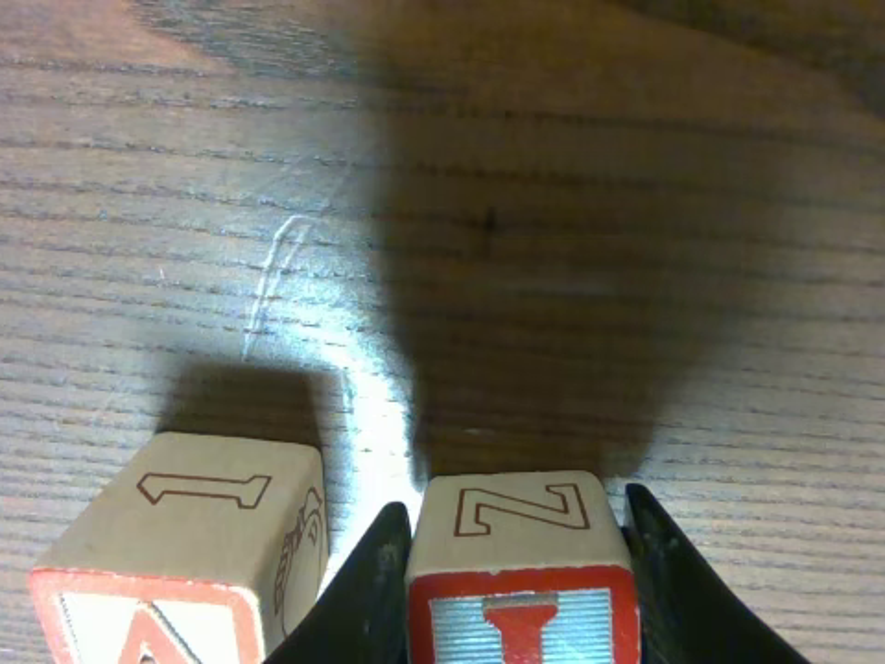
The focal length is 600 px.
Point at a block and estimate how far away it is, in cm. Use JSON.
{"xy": [519, 565], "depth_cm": 7.8}
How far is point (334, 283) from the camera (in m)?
0.09
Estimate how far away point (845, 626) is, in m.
0.12
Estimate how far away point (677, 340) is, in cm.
9.1
